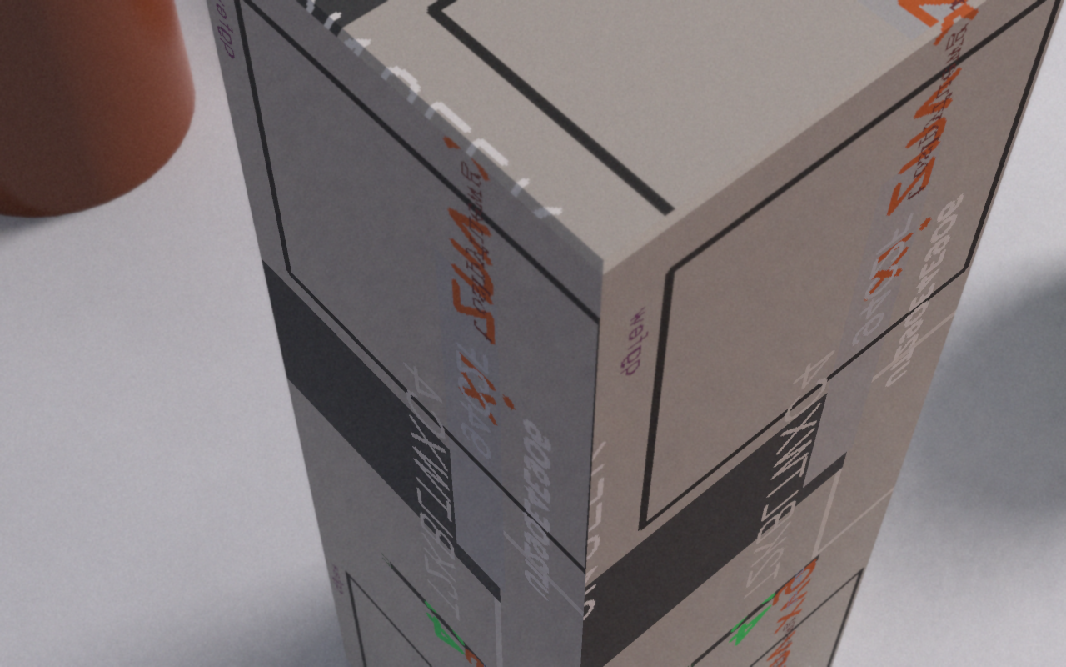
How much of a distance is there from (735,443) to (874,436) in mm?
50

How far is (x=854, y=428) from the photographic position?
0.25 m

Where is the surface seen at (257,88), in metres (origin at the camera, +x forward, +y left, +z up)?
(0.204, 0.033, 0.029)

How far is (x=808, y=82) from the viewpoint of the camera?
0.17 metres

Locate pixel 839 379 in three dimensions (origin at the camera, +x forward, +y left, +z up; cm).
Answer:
(22.9, -4.1, -0.6)

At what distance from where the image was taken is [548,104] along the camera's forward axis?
17.0 cm

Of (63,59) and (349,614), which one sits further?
(63,59)

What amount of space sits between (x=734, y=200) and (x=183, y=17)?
319 mm

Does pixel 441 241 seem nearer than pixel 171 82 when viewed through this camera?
Yes

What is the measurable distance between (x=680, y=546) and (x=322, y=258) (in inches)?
2.38

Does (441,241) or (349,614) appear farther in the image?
(349,614)

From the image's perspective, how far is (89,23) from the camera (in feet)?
1.24

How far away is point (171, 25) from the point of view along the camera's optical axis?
0.41 m

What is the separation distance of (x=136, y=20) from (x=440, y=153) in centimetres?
23.9

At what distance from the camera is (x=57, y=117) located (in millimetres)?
393

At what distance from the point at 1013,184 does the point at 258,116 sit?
26.5 cm

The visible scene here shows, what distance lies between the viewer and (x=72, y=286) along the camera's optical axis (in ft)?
1.34

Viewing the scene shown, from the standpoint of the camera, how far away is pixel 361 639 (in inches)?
13.04

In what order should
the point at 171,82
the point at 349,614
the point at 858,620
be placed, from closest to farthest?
1. the point at 349,614
2. the point at 858,620
3. the point at 171,82

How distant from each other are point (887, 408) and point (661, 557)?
0.05 metres

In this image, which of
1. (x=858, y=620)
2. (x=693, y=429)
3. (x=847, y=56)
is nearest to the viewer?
(x=847, y=56)

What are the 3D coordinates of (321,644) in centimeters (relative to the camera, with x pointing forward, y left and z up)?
(35.5, 4.4, -6.4)

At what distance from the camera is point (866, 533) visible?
11.57 inches
